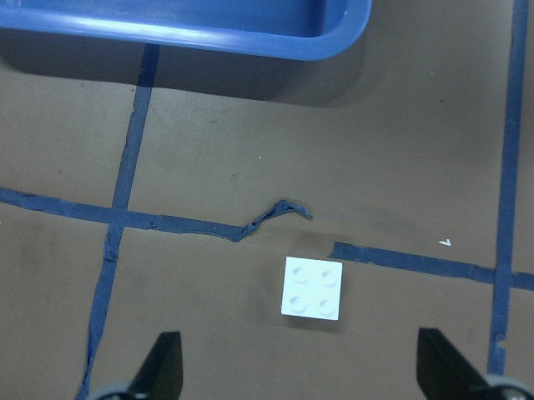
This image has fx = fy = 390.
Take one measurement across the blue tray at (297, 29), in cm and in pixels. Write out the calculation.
Actual size: about 19.2 cm
Edges: (34, 30), (363, 30)
Apparent size = 363 - 34 = 329 px
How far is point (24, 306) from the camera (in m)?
0.235
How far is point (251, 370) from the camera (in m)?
0.229
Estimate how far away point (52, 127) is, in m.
0.249
